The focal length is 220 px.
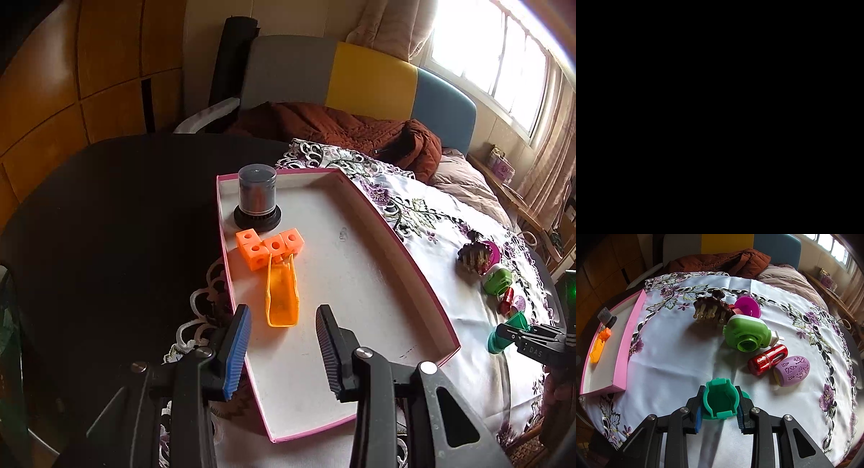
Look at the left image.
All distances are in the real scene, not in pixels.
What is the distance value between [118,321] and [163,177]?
0.836 feet

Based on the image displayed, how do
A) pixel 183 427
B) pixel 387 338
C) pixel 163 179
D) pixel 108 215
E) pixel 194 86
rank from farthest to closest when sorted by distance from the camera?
1. pixel 194 86
2. pixel 163 179
3. pixel 108 215
4. pixel 387 338
5. pixel 183 427

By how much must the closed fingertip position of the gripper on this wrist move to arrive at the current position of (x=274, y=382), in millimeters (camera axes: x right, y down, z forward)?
(-6, 67, 20)

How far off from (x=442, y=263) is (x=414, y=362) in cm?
17.1

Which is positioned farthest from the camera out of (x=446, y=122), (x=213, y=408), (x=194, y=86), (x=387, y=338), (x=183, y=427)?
(x=194, y=86)

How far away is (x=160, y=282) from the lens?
19.9cm

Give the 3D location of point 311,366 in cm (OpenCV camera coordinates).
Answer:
(2.3, 9.3, 16.2)

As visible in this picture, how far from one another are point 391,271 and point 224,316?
0.19 m

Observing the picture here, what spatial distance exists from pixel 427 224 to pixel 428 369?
0.33 m

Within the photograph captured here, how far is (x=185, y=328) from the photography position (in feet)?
0.57

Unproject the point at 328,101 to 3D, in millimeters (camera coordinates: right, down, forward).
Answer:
(190, -630, 757)

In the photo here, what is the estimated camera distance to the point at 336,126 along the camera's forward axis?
0.65 meters

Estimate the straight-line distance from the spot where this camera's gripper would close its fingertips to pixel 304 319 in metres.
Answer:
0.07

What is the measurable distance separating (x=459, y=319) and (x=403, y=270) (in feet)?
0.36

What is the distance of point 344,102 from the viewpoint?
747mm

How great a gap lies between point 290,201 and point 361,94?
0.78 m

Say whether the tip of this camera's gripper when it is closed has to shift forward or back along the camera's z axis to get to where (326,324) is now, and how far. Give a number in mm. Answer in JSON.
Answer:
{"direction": "back", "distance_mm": 32}

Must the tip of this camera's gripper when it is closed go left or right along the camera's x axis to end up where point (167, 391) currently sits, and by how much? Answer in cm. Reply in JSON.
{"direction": "left", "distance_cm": 4.2}

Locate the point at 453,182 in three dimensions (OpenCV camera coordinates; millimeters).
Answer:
(566, -233, 548)

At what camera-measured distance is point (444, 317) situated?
16.8 cm

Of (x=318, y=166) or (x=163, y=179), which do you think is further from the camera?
(x=318, y=166)

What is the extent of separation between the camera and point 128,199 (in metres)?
0.28

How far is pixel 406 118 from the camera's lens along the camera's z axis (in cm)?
71.7

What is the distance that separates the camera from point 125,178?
0.32m

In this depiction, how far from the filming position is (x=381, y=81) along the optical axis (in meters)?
0.65

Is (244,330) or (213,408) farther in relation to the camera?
(213,408)
